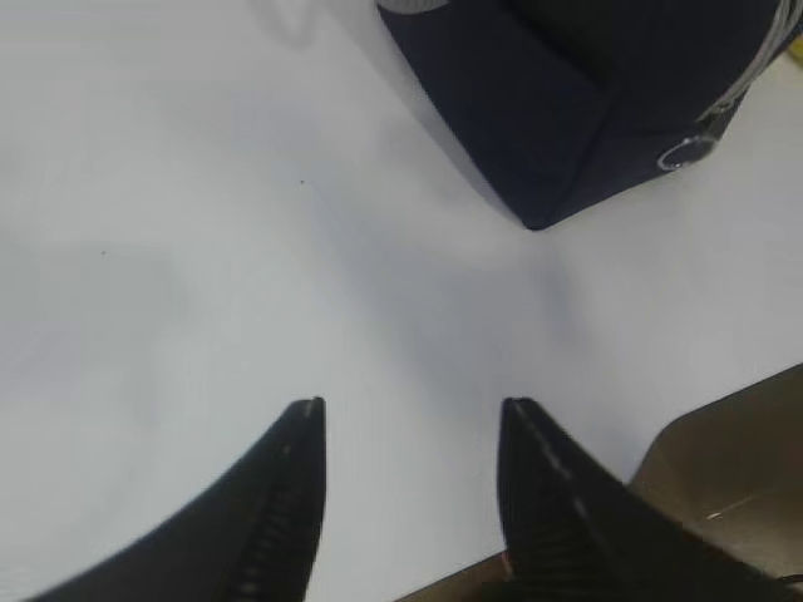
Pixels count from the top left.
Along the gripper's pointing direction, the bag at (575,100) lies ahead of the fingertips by 20.8 cm.
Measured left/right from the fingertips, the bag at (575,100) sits 7.9 cm to the right.
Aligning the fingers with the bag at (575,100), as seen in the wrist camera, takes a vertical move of 5.0 cm up.
